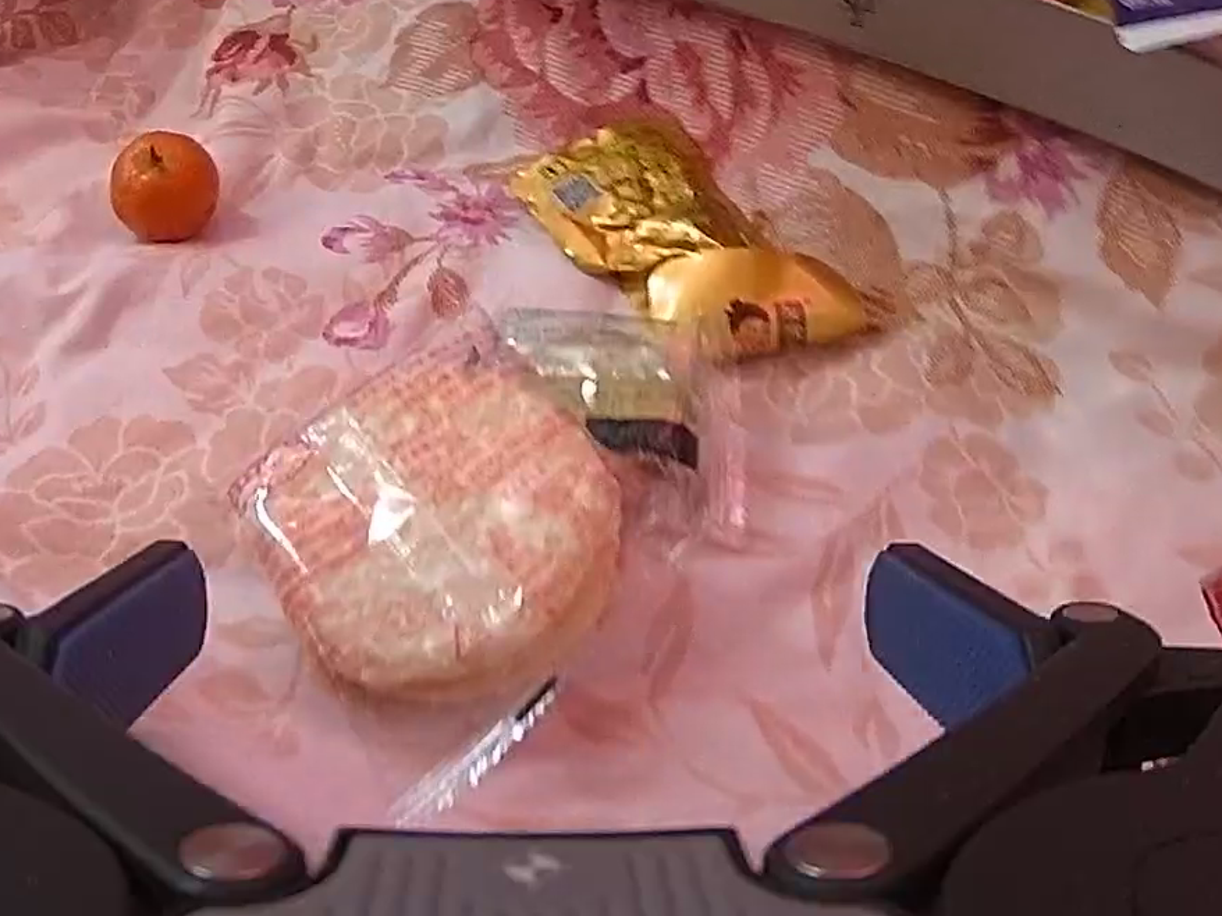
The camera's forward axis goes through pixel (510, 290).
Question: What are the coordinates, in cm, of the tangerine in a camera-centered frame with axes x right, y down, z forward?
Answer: (-11.7, -4.0, 30.2)

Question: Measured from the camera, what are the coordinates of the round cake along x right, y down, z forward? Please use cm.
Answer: (-2.0, 4.3, 19.9)

